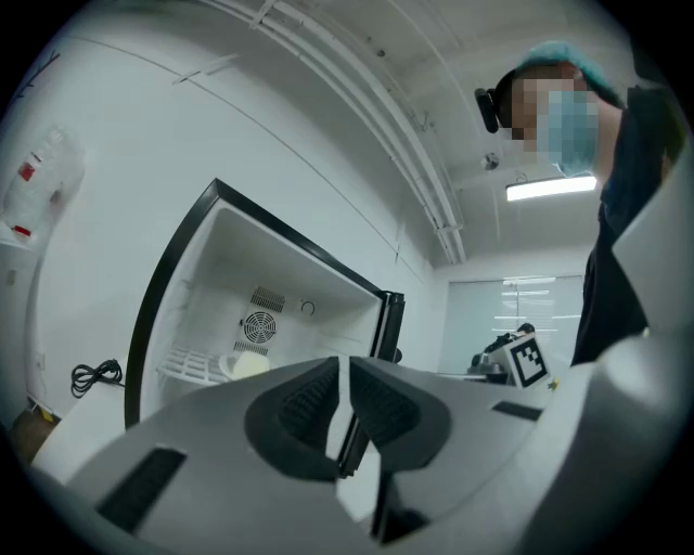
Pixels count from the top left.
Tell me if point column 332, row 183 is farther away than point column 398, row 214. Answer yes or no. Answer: no
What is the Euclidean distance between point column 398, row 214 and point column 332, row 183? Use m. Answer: The straight-line distance between point column 398, row 214 and point column 332, row 183 is 1.08 m.
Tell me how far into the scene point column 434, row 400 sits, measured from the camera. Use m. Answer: Seen from the camera, point column 434, row 400 lies at a depth of 0.05 m.
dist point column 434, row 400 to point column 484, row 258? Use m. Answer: Point column 434, row 400 and point column 484, row 258 are 3.26 m apart.
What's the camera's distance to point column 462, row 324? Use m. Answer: The distance from the camera to point column 462, row 324 comes out to 2.26 m.
